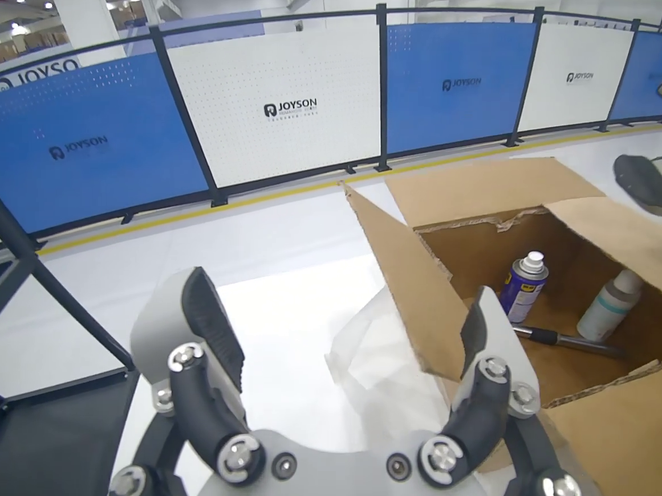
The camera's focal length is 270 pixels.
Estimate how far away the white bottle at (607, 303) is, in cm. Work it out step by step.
Actual span ≈ 4.0 cm
Endpoints: (597, 295), (624, 317)
Span in pixels = sqrt((624 - 597)^2 + (317 - 295)^2) = 35 px
Depth = focal length * actual span / span in pixels = 270 * 4.0 / 35 = 30.9 cm
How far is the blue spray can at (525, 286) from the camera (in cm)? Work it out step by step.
Actual span ≈ 4.3 cm
Endpoints: (507, 278), (538, 293)
Span in pixels = sqrt((538 - 507)^2 + (293 - 278)^2) = 34 px
Depth = focal length * actual span / span in pixels = 270 * 4.3 / 34 = 34.1 cm
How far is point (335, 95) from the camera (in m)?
2.09
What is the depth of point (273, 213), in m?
2.08
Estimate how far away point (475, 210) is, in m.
0.36
